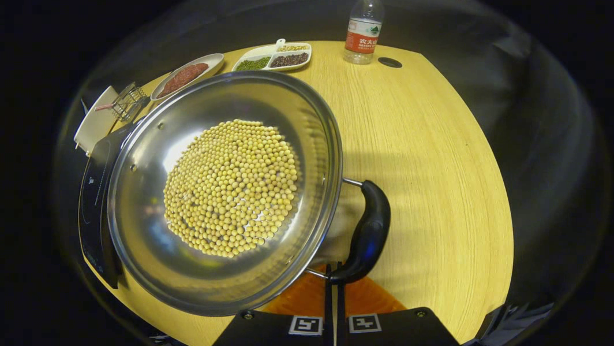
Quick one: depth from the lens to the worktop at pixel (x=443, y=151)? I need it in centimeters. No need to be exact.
Roughly 21 centimeters.
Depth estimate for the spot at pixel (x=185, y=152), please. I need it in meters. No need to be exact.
It's roughly 0.22 meters from the lens.
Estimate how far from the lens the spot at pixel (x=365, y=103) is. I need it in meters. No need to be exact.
Roughly 0.26 meters.
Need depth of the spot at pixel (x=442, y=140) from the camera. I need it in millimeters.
Depth: 221 millimeters.
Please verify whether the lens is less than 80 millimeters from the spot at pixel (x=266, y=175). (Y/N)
N
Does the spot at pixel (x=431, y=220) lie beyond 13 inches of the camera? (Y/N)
N
